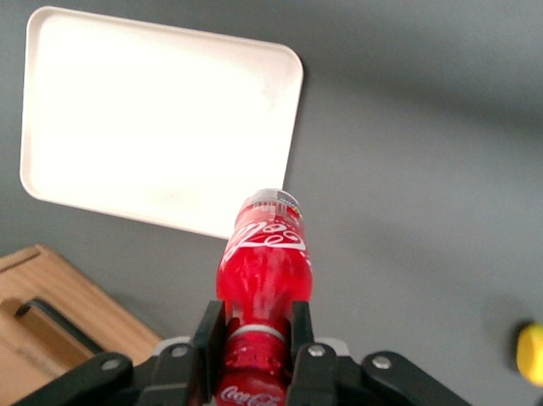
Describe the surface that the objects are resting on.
A plain grey surface
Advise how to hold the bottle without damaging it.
Grip it firmly but don't squeeze hard
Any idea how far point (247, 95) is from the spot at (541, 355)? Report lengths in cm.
51.9
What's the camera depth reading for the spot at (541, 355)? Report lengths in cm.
49.1
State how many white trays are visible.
One
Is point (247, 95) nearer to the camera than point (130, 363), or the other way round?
point (130, 363)
